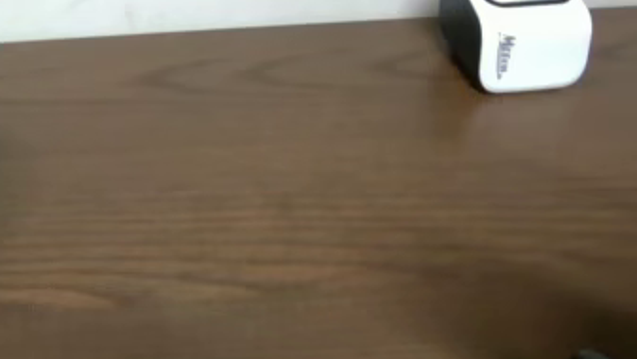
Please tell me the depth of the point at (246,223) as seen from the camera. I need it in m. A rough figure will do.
Approx. 0.36m.

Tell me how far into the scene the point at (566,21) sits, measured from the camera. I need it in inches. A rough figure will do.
Approx. 19in.

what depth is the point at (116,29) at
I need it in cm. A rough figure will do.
Approx. 56cm.

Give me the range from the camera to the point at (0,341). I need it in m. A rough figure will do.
Approx. 0.28m.

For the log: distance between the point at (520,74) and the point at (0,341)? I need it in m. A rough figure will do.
Approx. 0.40m.

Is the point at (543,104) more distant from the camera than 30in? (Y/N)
N.

